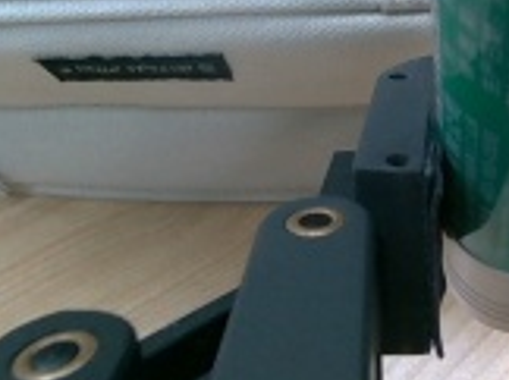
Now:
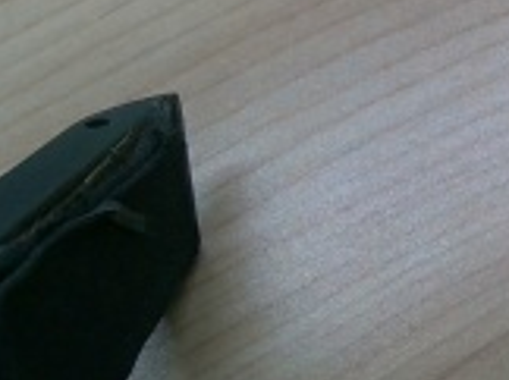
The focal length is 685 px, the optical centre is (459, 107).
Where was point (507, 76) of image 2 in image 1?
out of view
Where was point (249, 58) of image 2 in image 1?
out of view
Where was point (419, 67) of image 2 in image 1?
out of view
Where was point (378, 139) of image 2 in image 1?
out of view
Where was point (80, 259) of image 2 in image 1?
on the gripper
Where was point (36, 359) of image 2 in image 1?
on the gripper
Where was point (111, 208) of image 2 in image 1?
on the gripper
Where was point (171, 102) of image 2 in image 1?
on the gripper
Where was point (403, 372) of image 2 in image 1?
out of view
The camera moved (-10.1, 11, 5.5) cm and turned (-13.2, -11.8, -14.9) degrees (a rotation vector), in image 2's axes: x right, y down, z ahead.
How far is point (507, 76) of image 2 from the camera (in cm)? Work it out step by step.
In image 1: out of view, so can't triangulate
Depth by eye ≈ 10.7 cm
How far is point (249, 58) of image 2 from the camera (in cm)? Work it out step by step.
In image 1: out of view, so can't triangulate
Depth by eye ≈ 10.8 cm
